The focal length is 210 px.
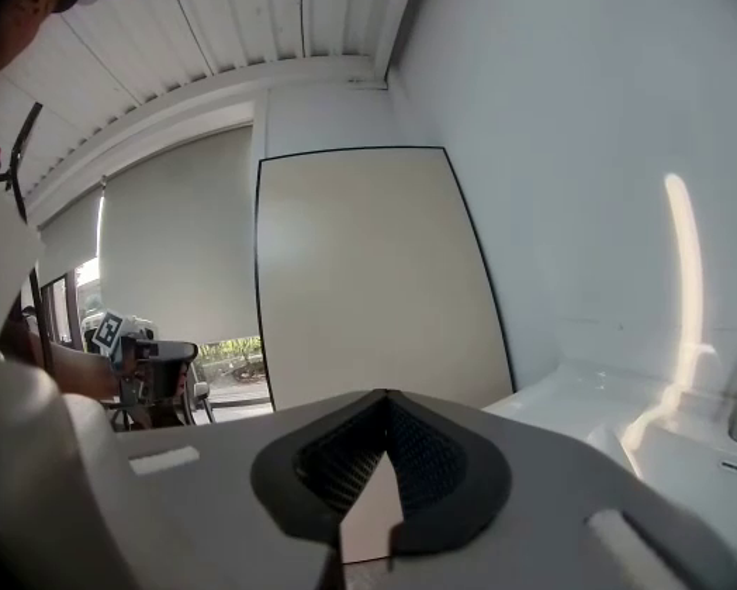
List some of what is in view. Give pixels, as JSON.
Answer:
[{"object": "white slatted ceiling", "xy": [273, 2]}]

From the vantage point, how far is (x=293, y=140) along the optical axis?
1217 millimetres

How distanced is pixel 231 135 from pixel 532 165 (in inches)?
80.72

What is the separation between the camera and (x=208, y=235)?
1345mm

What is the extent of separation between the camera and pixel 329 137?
1235 mm

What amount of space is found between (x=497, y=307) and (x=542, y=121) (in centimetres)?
68.9

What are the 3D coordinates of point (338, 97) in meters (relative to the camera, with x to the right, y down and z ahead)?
(-0.269, -1.464, 1.242)

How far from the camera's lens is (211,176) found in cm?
133.3

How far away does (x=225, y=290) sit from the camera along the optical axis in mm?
1371

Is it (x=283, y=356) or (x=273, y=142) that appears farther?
(x=273, y=142)

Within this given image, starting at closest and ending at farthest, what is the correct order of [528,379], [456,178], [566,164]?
[566,164] < [528,379] < [456,178]

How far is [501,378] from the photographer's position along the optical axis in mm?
728

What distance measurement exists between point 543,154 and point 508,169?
0.154 m

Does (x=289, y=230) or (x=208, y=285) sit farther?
(x=208, y=285)

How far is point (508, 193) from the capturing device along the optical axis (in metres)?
0.604

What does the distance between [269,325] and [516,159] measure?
102.1 centimetres

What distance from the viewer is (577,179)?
350 mm

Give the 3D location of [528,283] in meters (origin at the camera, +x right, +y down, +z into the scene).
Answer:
(0.544, -0.035, 0.608)
